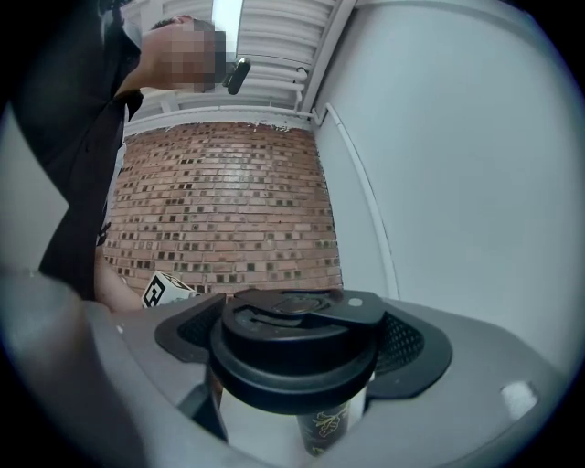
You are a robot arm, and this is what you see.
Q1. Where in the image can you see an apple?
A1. Not found

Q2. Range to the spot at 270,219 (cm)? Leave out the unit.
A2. 87.2

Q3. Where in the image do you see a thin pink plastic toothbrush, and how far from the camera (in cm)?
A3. Can't see any thin pink plastic toothbrush

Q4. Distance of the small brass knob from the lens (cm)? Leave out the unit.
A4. Not visible

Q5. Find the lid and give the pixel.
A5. 293,344

